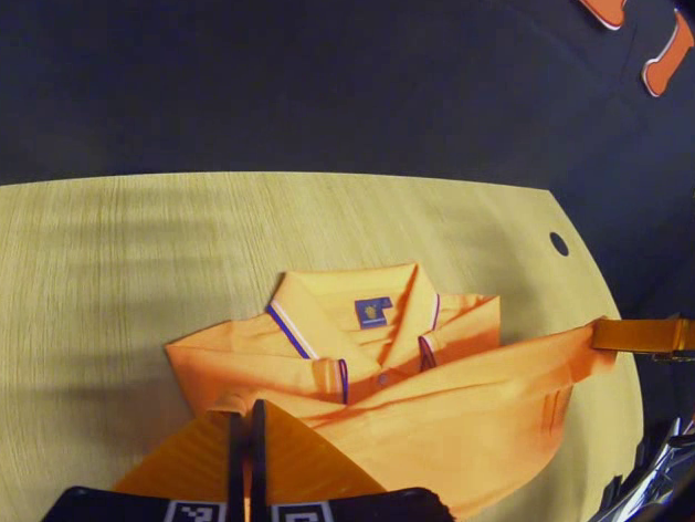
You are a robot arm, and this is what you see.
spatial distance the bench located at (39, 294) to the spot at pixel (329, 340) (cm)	27.7
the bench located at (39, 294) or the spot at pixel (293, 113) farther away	spot at pixel (293, 113)
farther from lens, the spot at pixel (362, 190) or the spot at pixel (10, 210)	spot at pixel (362, 190)
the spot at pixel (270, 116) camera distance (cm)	32.3
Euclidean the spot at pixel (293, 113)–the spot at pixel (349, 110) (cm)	6.2
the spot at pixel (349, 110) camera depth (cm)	34.6
